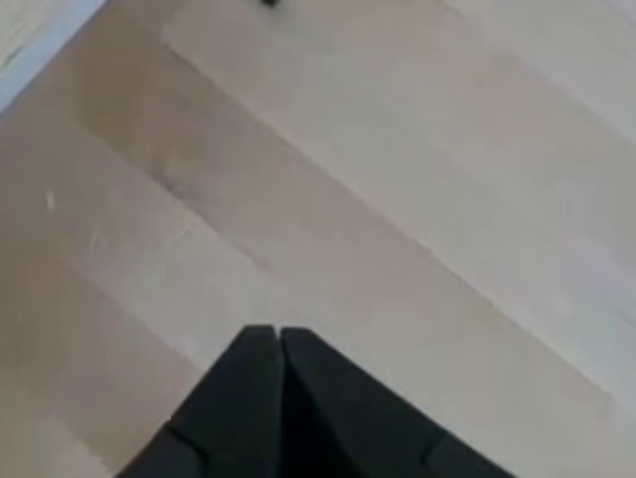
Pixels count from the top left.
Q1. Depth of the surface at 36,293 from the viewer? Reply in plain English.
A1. The surface at 36,293 sits 30.0 cm from the camera.

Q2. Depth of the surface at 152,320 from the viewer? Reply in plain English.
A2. The surface at 152,320 sits 30.6 cm from the camera.

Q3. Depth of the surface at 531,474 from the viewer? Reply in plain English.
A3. The surface at 531,474 sits 32.0 cm from the camera.

